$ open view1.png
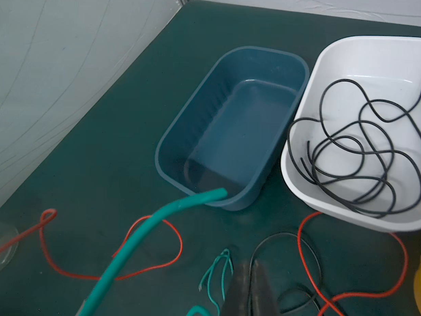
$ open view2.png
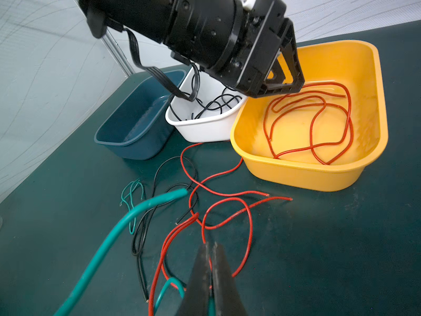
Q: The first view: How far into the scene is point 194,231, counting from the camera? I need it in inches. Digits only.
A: 13.4
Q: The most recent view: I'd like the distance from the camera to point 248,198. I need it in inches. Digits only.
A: 9.9
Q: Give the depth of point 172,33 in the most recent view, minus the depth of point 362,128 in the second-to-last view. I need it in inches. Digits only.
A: -6.2
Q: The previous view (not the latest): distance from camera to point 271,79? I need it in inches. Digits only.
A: 15.2
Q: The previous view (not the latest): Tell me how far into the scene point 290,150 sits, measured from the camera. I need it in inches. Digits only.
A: 10.6
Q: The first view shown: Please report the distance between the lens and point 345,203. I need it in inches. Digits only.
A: 10.1
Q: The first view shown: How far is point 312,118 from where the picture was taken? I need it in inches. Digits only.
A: 10.9
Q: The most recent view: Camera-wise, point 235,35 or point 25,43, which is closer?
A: point 235,35
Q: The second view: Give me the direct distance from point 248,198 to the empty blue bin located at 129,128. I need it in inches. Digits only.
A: 14.4
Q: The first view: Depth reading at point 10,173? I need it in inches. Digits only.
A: 22.2
